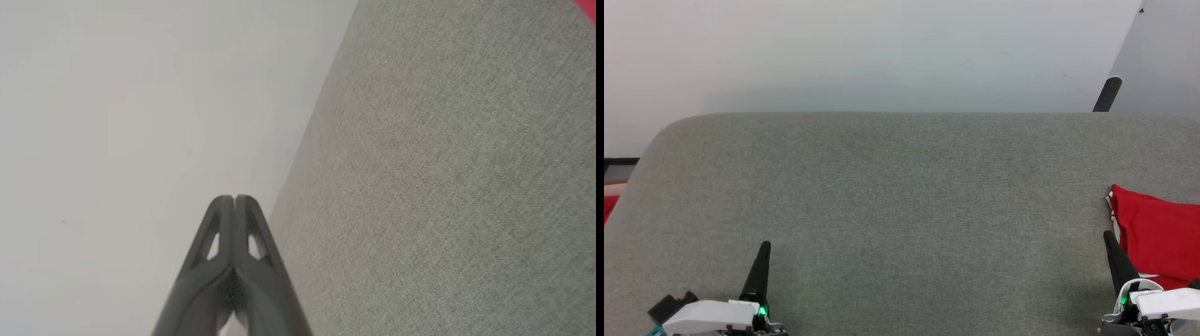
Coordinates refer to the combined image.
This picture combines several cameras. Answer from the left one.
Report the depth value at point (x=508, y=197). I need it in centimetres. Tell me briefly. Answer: From the viewpoint of this photo, point (x=508, y=197) is 18 centimetres away.
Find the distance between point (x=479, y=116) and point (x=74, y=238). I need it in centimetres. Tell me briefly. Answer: The distance of point (x=479, y=116) from point (x=74, y=238) is about 66 centimetres.
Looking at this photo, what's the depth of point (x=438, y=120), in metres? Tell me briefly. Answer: Along the camera's viewing axis, point (x=438, y=120) is 0.22 metres out.
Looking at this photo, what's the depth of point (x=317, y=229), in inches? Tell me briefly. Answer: The camera is separated from point (x=317, y=229) by 14 inches.
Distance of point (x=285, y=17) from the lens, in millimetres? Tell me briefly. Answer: Seen from the camera, point (x=285, y=17) lies at a depth of 558 millimetres.
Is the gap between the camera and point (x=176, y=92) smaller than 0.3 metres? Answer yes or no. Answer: No.
